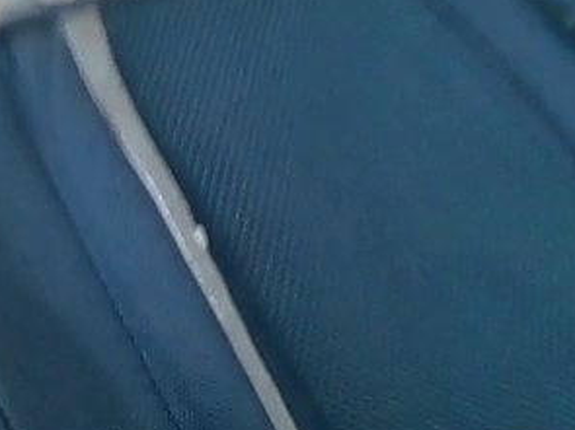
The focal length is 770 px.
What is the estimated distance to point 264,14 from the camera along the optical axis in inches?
7.47

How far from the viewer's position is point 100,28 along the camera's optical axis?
0.168 metres

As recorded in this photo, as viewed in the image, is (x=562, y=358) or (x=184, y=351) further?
(x=562, y=358)

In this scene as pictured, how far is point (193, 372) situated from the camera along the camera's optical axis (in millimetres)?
152

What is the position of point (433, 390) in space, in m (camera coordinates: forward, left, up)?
(0.176, -0.032, -0.039)

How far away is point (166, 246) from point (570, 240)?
0.348ft

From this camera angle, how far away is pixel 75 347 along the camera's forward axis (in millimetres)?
143

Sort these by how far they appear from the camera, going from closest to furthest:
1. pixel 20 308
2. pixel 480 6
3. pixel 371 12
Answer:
pixel 20 308
pixel 371 12
pixel 480 6

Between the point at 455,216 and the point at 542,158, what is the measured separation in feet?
0.110

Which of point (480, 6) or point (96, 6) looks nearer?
point (96, 6)

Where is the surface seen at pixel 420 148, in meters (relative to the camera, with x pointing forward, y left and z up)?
(0.198, -0.033, 0.017)

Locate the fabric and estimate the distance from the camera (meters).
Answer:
(396, 248), 0.186 meters

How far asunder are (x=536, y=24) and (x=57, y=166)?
0.542 ft

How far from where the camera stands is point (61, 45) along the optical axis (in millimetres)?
159

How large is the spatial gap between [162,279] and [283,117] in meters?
0.053

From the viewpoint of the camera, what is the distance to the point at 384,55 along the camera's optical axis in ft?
0.668

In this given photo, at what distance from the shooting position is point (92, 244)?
0.151m

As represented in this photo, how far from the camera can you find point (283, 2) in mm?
194
